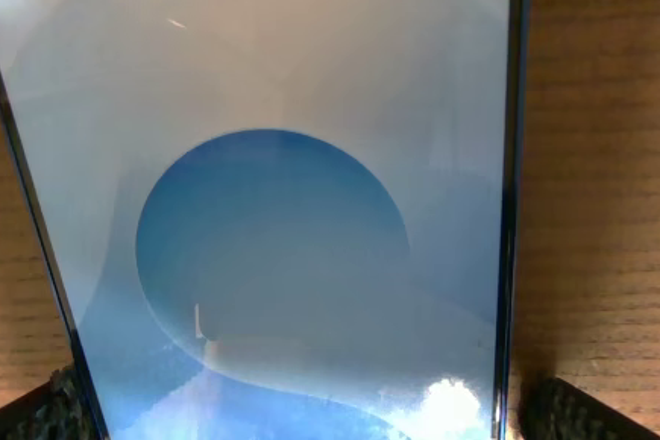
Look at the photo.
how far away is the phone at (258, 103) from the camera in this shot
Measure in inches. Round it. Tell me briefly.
Roughly 3 inches.
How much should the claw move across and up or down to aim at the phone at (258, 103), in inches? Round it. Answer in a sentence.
That's 0 inches left and 2 inches up.
